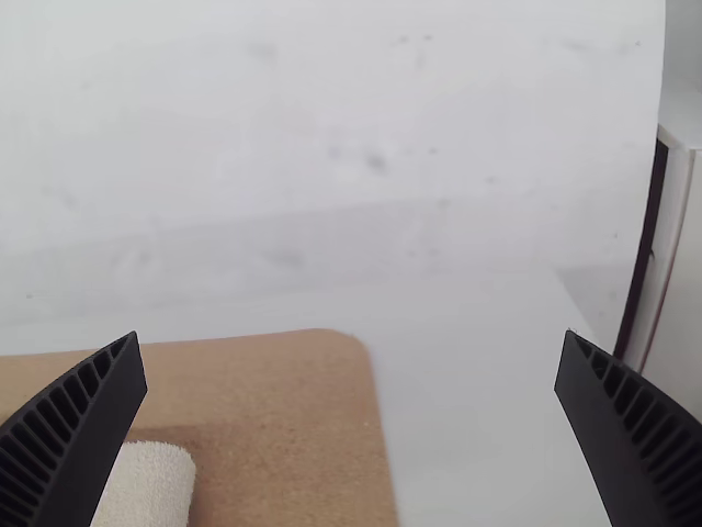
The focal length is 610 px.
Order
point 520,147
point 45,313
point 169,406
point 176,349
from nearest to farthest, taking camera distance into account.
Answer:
point 169,406, point 176,349, point 520,147, point 45,313

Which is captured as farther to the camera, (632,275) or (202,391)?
(632,275)

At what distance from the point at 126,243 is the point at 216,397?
46.8cm

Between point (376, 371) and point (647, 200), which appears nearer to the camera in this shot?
point (376, 371)

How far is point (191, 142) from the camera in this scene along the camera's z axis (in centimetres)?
71.8

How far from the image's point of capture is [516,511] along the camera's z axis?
1.039 feet

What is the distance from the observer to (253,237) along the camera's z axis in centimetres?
80.9

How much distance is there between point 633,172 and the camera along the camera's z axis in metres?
0.794

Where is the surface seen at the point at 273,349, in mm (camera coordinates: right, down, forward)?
(-63, 54, 445)

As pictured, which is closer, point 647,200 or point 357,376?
point 357,376

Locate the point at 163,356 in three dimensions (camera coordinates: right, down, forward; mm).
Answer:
(-151, 62, 445)

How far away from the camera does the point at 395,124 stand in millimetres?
731

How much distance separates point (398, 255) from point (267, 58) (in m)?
0.332

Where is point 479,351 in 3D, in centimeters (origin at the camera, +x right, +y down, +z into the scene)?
(9.0, 5.6, 44.0)

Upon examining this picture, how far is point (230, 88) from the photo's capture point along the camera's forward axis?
0.682 meters

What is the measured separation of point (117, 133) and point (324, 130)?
26.6 cm

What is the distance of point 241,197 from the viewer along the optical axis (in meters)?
0.771

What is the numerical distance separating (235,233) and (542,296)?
1.486 feet

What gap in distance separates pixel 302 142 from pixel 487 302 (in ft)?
1.165

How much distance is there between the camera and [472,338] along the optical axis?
452 millimetres

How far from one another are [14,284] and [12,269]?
0.103 ft

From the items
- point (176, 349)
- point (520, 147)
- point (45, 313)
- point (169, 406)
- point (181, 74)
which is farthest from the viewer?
point (45, 313)

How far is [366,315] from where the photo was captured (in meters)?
0.478
